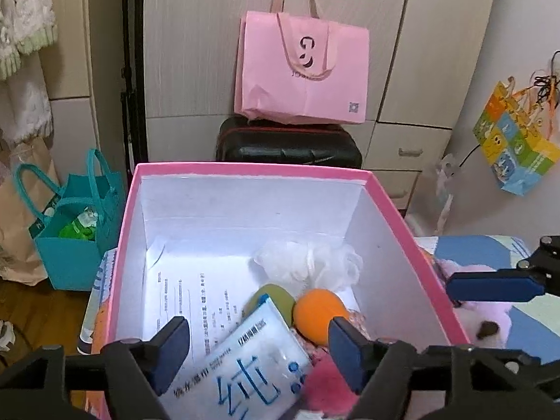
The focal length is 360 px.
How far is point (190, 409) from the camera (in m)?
0.206
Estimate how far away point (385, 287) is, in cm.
28.4
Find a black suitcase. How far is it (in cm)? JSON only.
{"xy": [260, 141], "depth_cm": 83.5}
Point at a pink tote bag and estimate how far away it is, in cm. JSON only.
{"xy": [303, 70], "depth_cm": 79.0}
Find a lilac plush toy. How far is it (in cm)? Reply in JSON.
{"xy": [486, 322], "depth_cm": 24.3}
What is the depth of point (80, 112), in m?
0.966
